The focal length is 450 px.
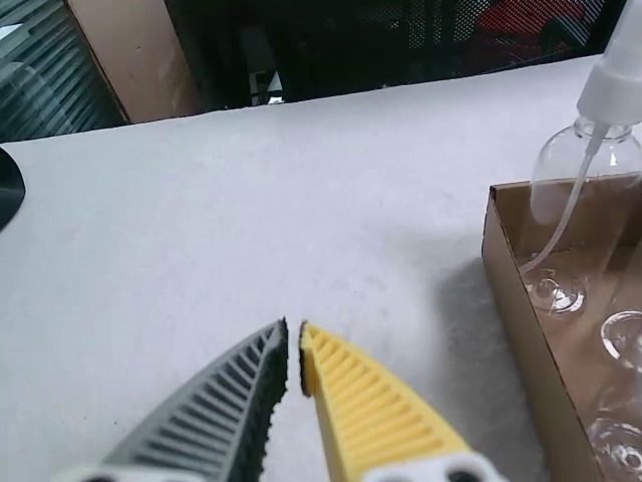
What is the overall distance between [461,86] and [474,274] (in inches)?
9.14

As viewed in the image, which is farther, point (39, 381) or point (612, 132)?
point (39, 381)

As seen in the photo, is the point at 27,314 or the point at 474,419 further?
the point at 27,314

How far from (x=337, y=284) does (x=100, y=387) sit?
5.70 inches

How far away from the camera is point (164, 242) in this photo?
33.1 centimetres

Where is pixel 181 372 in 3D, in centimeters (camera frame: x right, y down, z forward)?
(-7.7, 7.1, 25.0)

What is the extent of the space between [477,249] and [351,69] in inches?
16.24

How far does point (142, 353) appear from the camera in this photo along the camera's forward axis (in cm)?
26.3

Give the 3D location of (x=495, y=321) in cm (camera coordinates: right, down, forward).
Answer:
(9.3, 4.2, 24.3)

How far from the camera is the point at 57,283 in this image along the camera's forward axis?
1.039 feet

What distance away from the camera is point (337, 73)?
61.9 centimetres

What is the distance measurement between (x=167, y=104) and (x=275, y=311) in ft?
3.27

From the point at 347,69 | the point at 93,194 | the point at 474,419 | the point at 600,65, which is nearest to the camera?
the point at 600,65

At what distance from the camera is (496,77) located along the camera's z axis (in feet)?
1.40

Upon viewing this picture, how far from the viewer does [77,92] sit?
1.01 meters

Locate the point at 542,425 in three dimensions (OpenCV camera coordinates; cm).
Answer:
(9.4, 7.7, 19.4)

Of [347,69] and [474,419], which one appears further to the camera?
[347,69]

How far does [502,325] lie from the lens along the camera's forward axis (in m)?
0.24

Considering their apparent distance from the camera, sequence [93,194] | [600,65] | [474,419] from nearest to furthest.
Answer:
[600,65] < [474,419] < [93,194]

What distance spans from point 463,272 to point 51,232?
1.025 ft

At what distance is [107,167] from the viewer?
1.377 feet

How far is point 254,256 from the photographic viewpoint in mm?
307

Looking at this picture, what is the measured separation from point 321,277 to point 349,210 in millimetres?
65
